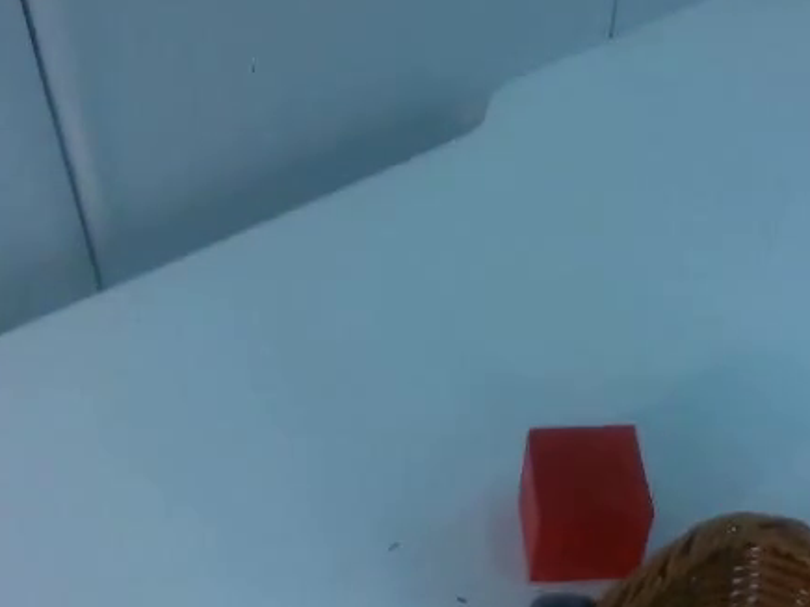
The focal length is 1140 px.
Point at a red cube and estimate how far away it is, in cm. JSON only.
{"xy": [586, 492], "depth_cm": 47.6}
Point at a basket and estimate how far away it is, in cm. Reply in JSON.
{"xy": [751, 600], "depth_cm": 45.4}
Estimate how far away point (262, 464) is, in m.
0.542
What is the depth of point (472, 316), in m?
0.620
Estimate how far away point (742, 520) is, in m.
0.448
